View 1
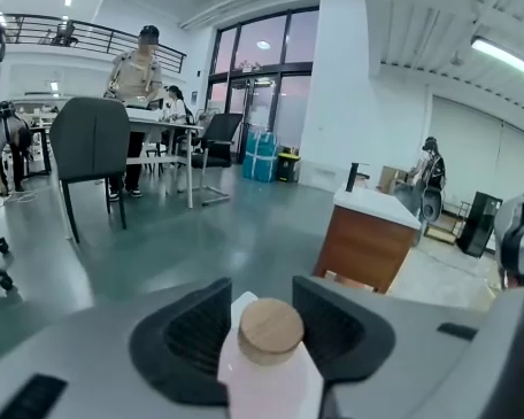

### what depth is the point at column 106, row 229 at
0.93 metres

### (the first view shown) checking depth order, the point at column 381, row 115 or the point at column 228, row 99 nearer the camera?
the point at column 381, row 115

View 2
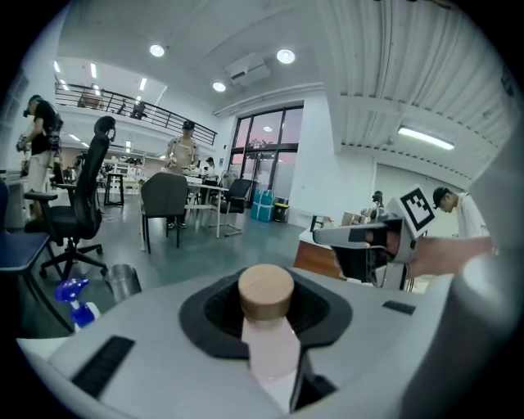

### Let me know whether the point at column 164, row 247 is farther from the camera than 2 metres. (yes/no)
no

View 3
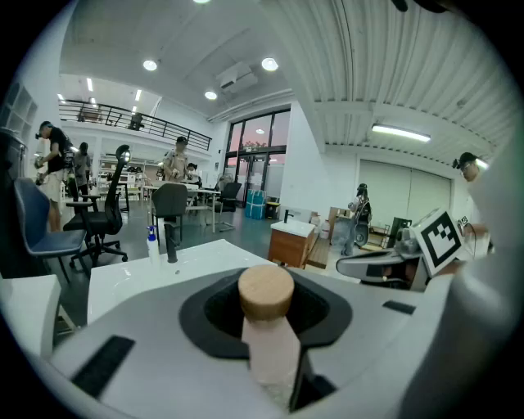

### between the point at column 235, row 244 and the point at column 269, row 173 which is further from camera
the point at column 269, row 173

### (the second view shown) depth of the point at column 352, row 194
2.89 metres

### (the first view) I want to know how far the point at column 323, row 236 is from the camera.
1.42 metres

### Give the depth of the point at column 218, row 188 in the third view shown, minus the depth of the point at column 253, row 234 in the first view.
3.95 metres

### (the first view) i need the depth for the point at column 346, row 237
0.75 metres

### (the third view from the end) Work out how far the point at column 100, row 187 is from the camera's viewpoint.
1.52 metres

